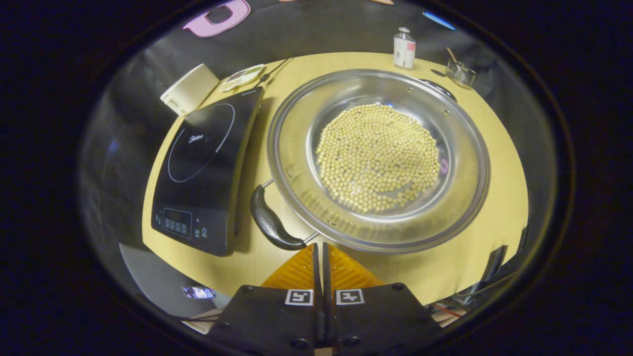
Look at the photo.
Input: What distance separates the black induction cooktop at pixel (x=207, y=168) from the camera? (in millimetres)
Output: I'd say 206 mm.
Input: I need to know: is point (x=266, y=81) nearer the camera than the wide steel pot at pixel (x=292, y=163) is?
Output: No
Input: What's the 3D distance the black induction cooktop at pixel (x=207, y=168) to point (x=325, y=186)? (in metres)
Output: 0.185 m or so.
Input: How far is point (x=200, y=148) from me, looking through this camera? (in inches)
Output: I'd estimate 9.0 in.
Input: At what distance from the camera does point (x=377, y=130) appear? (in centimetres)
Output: It's 22.8 cm away.
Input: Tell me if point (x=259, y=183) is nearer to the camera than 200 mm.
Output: No
